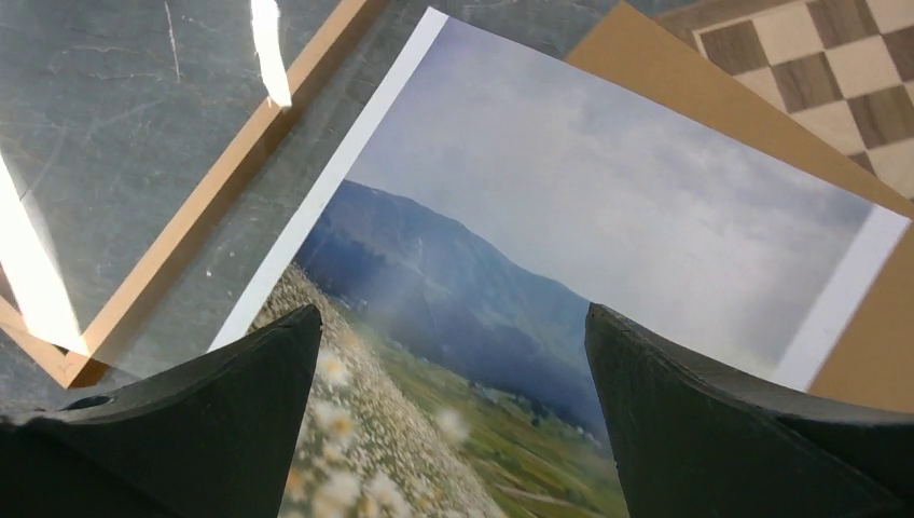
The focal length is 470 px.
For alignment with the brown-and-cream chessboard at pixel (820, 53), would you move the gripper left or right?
right
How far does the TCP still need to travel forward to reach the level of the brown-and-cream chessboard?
17.2 centimetres
